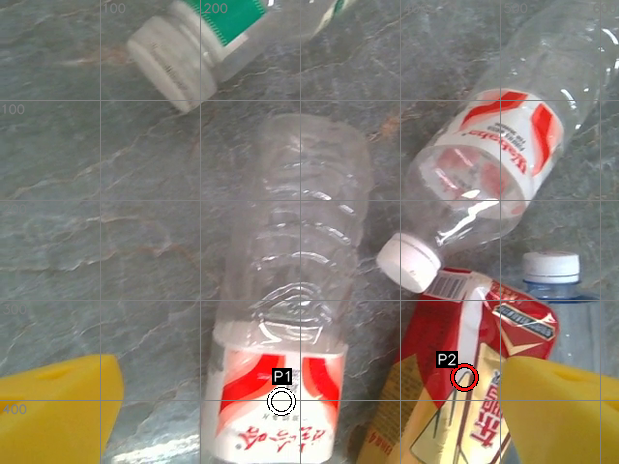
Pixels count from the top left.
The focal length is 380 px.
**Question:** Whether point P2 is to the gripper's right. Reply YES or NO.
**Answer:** YES

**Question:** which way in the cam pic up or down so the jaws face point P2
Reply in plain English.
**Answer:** Shift down, then it points at point P2.

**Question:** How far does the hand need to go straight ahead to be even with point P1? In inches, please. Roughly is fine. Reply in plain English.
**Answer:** 2 inches or so.

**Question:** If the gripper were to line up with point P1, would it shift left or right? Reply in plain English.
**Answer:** Left!

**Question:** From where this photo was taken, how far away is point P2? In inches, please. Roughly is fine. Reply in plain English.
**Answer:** 8 inches from the camera.

